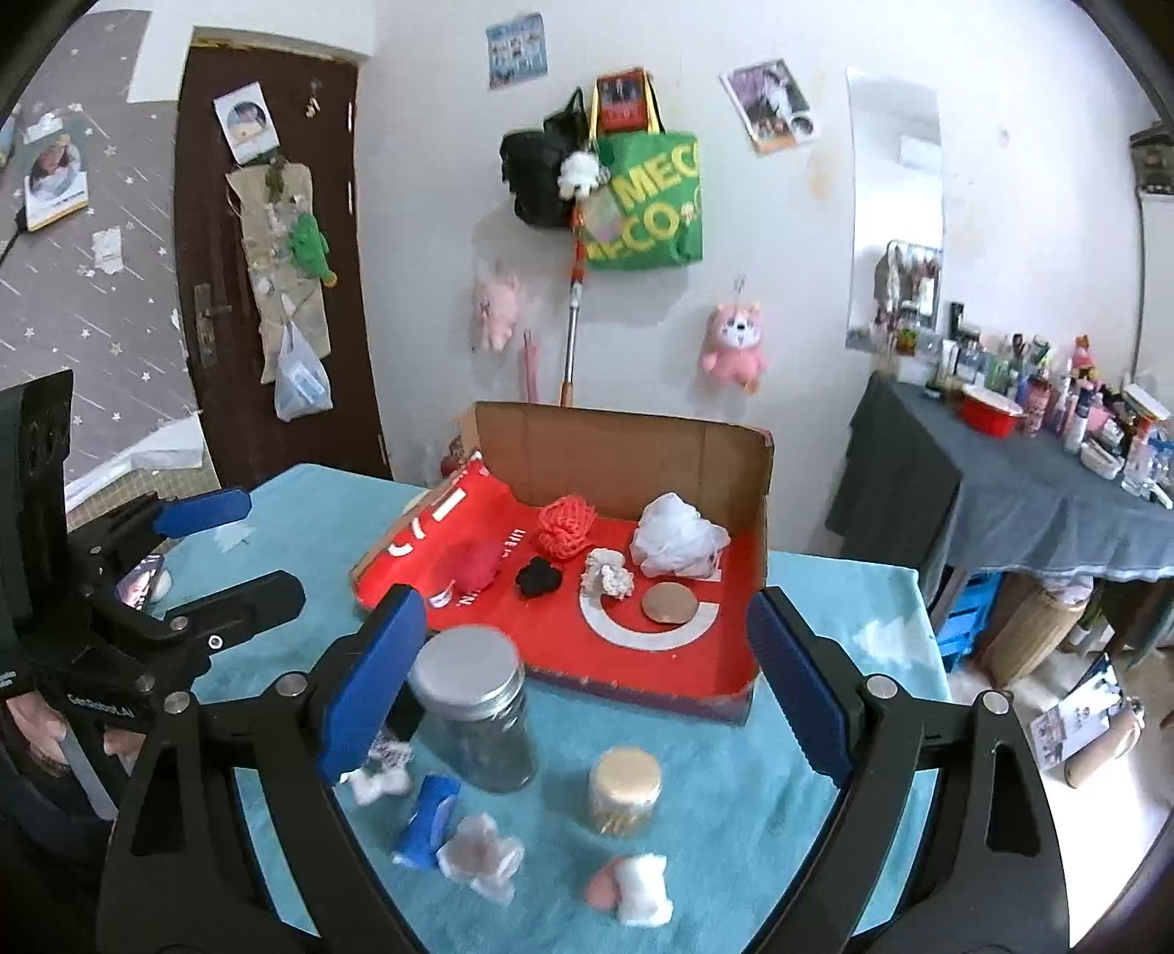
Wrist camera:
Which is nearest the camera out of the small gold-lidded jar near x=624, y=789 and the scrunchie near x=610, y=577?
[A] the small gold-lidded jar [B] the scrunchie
A
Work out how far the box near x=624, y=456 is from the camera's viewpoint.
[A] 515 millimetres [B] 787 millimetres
A
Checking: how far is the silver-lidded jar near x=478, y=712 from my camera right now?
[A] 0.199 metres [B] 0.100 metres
A
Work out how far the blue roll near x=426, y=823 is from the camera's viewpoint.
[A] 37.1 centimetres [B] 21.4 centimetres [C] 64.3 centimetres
B
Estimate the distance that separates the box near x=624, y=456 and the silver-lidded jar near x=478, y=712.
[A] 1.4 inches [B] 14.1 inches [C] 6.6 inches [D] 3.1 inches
B
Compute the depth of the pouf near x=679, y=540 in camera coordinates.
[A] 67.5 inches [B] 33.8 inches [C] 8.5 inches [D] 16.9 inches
D
